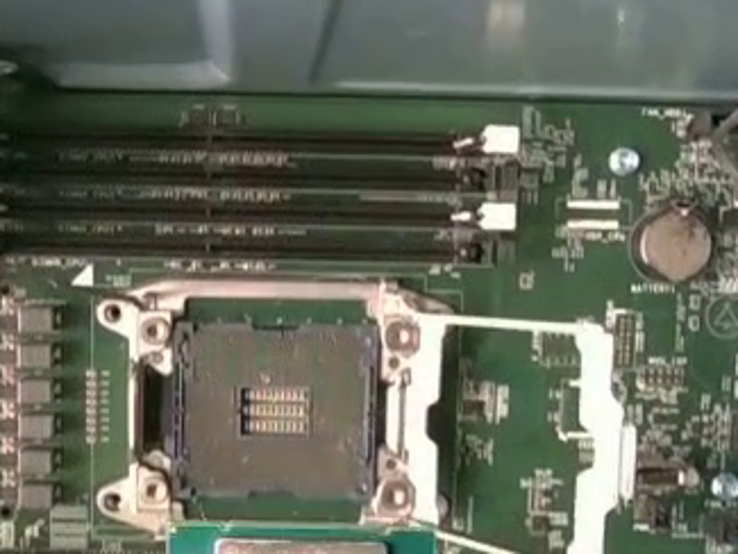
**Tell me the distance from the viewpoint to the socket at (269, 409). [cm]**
about 26 cm

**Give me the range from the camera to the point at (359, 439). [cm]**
about 26 cm

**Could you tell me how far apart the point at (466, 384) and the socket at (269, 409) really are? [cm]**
about 6 cm

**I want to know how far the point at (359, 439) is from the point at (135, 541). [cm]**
about 7 cm

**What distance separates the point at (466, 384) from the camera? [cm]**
about 27 cm

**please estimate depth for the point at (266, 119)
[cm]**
about 26 cm

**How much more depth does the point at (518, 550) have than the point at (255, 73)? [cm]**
about 4 cm

